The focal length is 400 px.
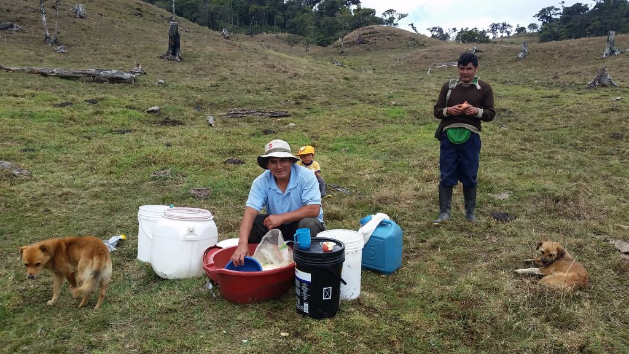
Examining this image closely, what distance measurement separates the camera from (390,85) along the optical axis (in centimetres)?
2120

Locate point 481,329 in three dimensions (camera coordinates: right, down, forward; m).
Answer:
(1.25, 1.14, 2.99)

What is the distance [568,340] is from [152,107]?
13111 millimetres

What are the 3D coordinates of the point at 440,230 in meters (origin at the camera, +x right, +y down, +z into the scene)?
(1.63, 0.69, 5.19)

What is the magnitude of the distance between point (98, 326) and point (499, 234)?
4.42 m

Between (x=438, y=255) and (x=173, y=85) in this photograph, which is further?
(x=173, y=85)

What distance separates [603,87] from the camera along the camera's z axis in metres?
18.1

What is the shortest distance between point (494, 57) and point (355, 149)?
92.2ft

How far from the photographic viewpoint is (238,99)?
52.7 ft

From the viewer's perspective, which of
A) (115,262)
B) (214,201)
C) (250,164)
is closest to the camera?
(115,262)

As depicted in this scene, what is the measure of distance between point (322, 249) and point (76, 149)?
8363 millimetres

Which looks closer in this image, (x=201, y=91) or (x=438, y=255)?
(x=438, y=255)

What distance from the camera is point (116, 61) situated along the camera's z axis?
21062 millimetres

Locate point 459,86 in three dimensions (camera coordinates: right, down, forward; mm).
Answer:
(1874, -1174, 5172)

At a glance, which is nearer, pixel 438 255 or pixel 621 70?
pixel 438 255

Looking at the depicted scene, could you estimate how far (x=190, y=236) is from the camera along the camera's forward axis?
3646 millimetres

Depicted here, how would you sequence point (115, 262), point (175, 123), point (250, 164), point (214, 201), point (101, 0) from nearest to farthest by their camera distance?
1. point (115, 262)
2. point (214, 201)
3. point (250, 164)
4. point (175, 123)
5. point (101, 0)

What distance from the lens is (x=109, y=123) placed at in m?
11.6

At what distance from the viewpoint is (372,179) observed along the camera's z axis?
7.70m

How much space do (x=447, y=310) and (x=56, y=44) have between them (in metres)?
27.0

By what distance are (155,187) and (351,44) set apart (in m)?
44.3

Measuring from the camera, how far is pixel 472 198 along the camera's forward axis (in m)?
5.38

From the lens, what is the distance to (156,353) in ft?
8.91
